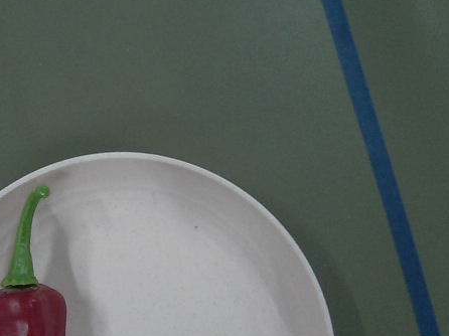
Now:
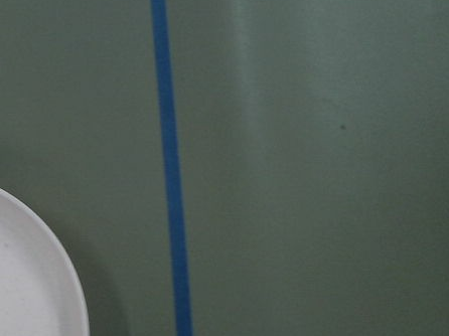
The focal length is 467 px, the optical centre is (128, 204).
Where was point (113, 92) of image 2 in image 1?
[276, 24]
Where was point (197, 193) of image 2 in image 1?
[402, 124]
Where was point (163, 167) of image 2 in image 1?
[355, 101]
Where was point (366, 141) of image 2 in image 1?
out of view
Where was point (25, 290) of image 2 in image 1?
[229, 272]
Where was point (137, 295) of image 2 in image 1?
[356, 256]
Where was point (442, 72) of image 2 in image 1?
out of view
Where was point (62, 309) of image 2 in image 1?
[281, 287]
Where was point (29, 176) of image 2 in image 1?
[202, 143]
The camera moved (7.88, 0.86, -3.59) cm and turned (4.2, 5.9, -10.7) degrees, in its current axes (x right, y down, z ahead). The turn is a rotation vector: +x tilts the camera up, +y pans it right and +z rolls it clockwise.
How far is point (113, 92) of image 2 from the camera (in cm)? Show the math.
Match in image 1: (276, 24)
Lens distortion: small
Without the rotation = (276, 24) rotated by (-4.2, -5.9, 10.7) degrees = (248, 91)
Disparity in x = 248 - 113 = 135 px
Pixels from centre = 248 - 128 = 120 px
Depth = (focal length * move right - pixels from centre * move ahead) / disparity = (467 * 7.88 - 120 * (-3.59)) / 135 = (3679.96 - (-430.8)) / 135 = 4110.76 / 135 = 30.5 cm
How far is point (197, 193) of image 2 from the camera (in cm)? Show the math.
Match in image 1: (402, 124)
Lens distortion: small
Without the rotation = (402, 124) rotated by (-4.2, -5.9, 10.7) degrees = (346, 207)
Disparity in x = 346 - 197 = 149 px
Pixels from centre = 346 - 128 = 218 px
Depth = (focal length * move right - pixels from centre * move ahead) / disparity = (467 * 7.88 - 218 * (-3.59)) / 149 = (3679.96 - (-782.62)) / 149 = 4462.58 / 149 = 30.0 cm
